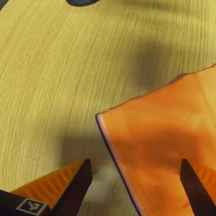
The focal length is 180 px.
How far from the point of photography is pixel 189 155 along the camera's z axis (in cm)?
15.3

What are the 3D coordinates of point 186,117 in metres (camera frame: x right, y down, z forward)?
(0.074, 0.012, 0.159)

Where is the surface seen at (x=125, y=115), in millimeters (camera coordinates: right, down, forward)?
(16, 9, 169)

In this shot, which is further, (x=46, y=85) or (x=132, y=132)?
(x=46, y=85)

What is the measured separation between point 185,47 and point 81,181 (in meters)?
0.181

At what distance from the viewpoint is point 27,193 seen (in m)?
0.095

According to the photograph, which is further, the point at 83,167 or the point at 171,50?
the point at 171,50

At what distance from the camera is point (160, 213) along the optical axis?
146mm

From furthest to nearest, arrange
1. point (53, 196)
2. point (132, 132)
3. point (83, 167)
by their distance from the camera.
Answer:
point (132, 132) > point (83, 167) > point (53, 196)

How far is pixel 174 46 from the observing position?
0.175 meters

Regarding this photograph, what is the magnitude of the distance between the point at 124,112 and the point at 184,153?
0.238ft

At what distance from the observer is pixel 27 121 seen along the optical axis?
186 millimetres

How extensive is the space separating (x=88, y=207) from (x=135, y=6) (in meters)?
0.274

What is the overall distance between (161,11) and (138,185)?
0.227 m

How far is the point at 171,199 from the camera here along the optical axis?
0.483 feet

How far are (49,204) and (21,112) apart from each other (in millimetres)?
134

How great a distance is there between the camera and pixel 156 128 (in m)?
0.163

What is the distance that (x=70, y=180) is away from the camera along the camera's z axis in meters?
0.119

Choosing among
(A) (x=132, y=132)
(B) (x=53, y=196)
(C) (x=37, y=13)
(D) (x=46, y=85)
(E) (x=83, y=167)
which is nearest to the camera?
(B) (x=53, y=196)

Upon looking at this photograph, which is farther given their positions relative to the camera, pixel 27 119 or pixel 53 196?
pixel 27 119

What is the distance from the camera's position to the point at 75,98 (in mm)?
182

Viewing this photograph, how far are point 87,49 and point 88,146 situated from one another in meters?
0.117

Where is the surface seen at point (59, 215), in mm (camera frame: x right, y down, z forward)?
(-29, 68, 81)
